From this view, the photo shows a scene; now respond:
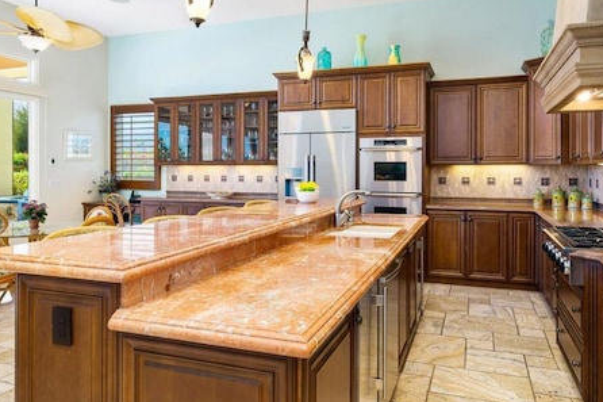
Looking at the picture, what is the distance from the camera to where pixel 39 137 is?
6577 mm

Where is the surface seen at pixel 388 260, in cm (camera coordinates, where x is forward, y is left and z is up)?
(225, -44, -29)

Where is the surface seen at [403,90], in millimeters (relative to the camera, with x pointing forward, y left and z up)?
(5267, -1236, 1343)

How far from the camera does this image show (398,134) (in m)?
5.33

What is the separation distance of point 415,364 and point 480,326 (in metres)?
1.03

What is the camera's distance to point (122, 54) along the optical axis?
7.55 m

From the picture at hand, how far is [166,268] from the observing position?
1665 millimetres

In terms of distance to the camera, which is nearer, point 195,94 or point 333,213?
point 333,213

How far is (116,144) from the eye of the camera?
7791mm

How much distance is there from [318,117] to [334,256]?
3.57 metres

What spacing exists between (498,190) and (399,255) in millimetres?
3596

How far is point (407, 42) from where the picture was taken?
5794 mm

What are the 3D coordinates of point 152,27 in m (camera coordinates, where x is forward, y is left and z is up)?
(7.08, 2.39, 2.78)

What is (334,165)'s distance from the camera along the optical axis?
5622 mm

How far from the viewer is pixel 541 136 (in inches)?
195

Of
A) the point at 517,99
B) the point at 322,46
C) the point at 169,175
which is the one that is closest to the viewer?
the point at 517,99

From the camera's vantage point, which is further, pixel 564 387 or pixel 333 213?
pixel 333 213

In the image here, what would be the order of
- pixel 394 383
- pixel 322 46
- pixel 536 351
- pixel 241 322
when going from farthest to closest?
pixel 322 46
pixel 536 351
pixel 394 383
pixel 241 322

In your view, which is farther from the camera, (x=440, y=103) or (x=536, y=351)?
(x=440, y=103)

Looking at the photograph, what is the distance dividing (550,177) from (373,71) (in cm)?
254

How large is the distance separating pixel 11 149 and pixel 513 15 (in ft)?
24.0

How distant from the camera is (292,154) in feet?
19.0

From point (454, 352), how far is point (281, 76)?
3.88 meters
